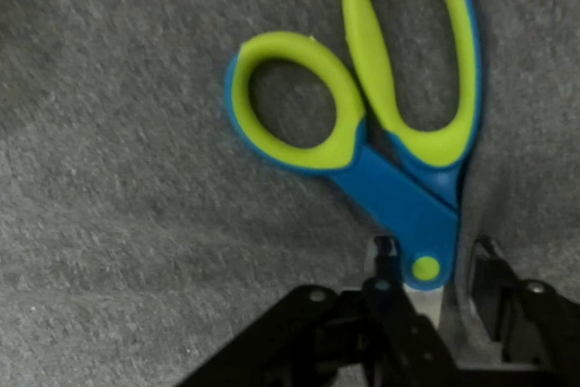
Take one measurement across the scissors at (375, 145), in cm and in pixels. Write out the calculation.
Physical span ≈ 7.6 cm
Edge pixels: (248, 145), (472, 145)
Span in the image = 472 − 248 = 224 px
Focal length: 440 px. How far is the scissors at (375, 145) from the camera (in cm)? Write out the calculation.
Depth = focal length × physical span / span in the image = 440 × 7.6 / 224 = 14.9 cm
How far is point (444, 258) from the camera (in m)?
0.164
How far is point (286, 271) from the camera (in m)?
0.176
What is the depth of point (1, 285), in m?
0.183
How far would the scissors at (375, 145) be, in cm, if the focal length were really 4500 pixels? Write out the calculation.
Depth = focal length × physical span / span in the image = 4500 × 7.6 / 224 = 152.7 cm
